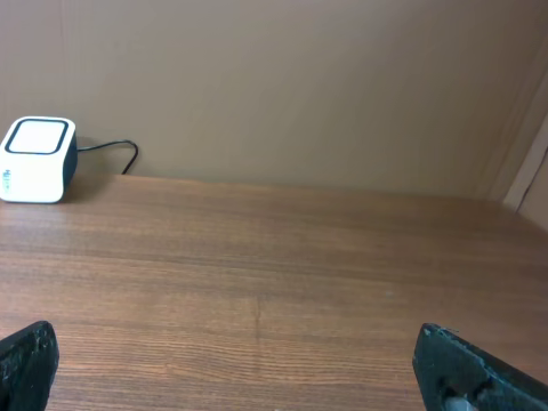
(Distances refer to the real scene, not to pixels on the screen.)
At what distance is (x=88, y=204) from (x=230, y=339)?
302mm

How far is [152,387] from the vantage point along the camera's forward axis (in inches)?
10.61

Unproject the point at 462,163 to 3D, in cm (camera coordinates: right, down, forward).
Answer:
(33.2, -7.4, 68.9)

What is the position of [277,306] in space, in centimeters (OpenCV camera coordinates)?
(0.3, 10.1, 37.3)

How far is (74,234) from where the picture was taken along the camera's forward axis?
1.403 feet

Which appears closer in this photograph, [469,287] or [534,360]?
[534,360]

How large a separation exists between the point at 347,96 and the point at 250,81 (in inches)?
6.25

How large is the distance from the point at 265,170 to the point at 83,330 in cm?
40.9

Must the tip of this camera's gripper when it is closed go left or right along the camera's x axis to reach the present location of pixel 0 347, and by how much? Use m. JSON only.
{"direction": "left", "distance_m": 0.046}

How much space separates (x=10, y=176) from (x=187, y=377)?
0.368m

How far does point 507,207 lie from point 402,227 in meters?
0.269

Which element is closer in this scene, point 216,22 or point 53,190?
point 53,190

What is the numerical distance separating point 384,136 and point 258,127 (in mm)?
214

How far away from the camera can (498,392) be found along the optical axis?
0.070 m

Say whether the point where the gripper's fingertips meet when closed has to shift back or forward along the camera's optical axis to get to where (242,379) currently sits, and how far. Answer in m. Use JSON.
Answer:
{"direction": "forward", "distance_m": 0.197}

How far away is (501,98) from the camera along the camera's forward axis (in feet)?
2.115

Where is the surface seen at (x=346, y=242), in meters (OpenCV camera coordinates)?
(0.096, 0.050, 0.511)

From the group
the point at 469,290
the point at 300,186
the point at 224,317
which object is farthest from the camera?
the point at 300,186

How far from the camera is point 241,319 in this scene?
0.350 m

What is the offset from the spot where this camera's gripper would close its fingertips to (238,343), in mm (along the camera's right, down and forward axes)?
(-22, 86, 229)

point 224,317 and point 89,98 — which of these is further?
point 89,98

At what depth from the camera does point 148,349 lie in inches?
11.78

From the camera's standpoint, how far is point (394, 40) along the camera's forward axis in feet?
1.910

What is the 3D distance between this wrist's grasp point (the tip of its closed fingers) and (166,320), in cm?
26.3

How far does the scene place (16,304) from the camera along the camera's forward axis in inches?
12.42

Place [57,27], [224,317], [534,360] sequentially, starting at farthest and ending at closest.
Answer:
[57,27] → [534,360] → [224,317]

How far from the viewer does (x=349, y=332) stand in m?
0.358
